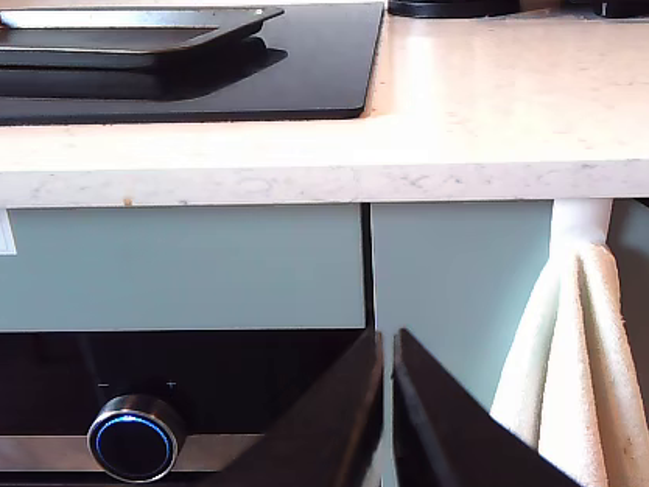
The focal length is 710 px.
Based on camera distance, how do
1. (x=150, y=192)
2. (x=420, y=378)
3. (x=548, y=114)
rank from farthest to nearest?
(x=548, y=114) > (x=150, y=192) > (x=420, y=378)

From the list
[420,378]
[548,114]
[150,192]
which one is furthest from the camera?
[548,114]

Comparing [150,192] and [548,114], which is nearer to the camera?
[150,192]

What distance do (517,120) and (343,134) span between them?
0.303 ft

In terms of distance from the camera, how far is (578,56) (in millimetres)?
516

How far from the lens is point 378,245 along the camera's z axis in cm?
33.9

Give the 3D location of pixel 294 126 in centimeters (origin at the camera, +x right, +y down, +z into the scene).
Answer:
(-1.5, -6.1, 36.6)

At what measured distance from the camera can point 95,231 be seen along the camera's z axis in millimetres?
340

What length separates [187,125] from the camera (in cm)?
37.6

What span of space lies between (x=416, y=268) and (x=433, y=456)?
10.26 inches

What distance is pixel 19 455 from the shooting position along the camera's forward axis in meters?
0.42

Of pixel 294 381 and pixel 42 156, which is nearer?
pixel 42 156

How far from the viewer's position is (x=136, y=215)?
33.3 cm

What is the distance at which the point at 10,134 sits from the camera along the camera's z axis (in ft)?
1.21

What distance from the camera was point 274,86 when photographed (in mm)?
433

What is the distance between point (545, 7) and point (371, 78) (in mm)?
405

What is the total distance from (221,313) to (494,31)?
418 millimetres

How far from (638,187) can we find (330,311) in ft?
0.52

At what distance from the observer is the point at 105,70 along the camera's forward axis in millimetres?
467

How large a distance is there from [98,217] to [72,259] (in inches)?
1.29

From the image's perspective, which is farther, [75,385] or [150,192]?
[75,385]

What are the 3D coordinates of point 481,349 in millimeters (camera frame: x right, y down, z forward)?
(82, 55, 367)

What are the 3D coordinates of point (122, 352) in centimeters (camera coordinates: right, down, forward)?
(-10.7, 5.7, 39.1)
